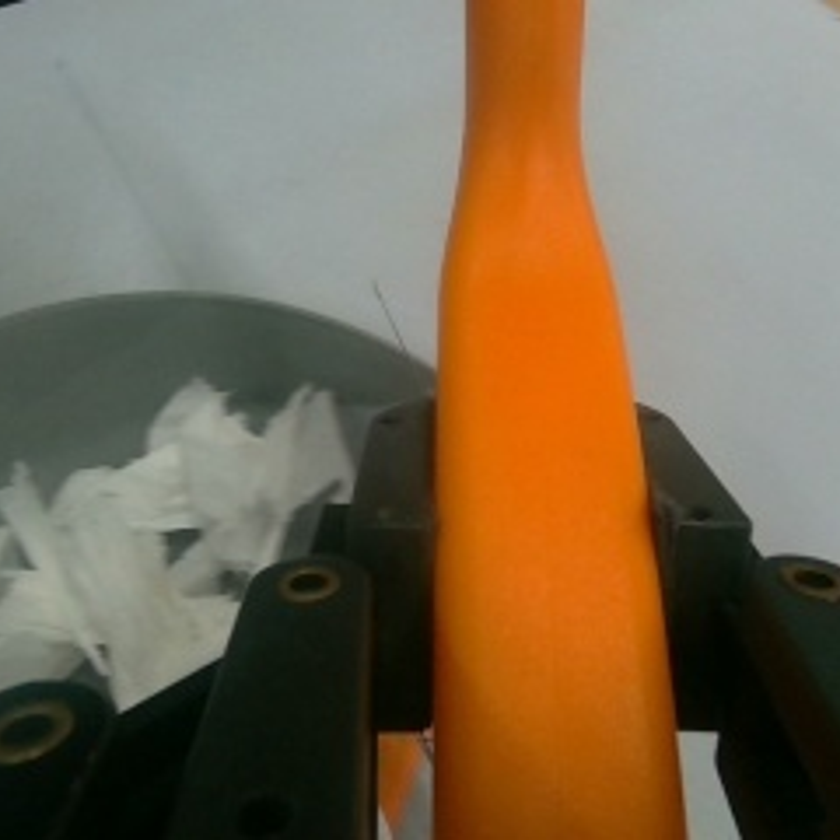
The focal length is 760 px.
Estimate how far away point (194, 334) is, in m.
0.196
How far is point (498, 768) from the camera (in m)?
0.068
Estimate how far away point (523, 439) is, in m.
0.086
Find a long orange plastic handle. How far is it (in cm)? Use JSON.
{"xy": [554, 705], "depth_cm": 7.0}
